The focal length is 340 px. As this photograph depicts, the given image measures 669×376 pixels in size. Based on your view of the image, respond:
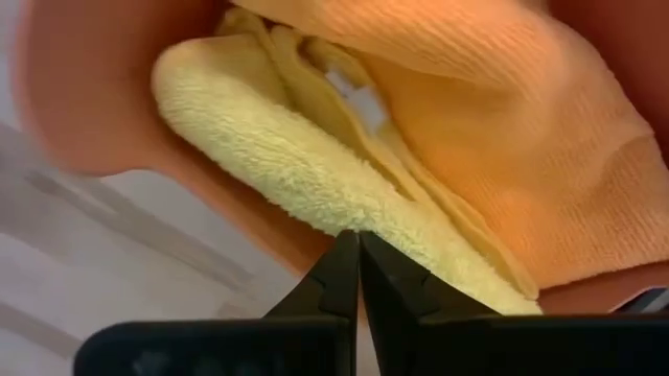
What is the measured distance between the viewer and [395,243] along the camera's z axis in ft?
0.35

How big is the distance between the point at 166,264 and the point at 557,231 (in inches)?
7.50

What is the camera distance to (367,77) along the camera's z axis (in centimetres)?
12.3

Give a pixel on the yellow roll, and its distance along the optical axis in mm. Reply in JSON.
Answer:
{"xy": [345, 213], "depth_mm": 107}

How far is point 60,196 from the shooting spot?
0.18m

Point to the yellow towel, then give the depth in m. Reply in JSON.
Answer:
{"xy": [271, 157], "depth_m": 0.108}

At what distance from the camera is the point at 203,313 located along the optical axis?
199mm

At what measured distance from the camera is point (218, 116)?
0.11 meters

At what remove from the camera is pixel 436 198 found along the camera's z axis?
0.13 metres

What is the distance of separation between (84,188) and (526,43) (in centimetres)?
20.5

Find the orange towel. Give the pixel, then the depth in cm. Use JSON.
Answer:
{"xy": [523, 146], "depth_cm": 11.5}

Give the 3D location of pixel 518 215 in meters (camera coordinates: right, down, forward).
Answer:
(0.072, 0.010, 0.130)

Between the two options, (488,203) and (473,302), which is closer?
(473,302)

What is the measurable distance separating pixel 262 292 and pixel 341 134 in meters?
0.12

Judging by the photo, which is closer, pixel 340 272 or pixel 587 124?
pixel 340 272

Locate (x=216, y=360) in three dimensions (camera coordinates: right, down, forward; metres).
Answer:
(-0.012, 0.018, 0.035)

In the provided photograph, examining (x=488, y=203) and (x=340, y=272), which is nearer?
(x=340, y=272)

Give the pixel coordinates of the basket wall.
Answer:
(72, 94)

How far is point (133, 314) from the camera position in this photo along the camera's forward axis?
0.20 meters

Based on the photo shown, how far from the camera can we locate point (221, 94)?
109 millimetres
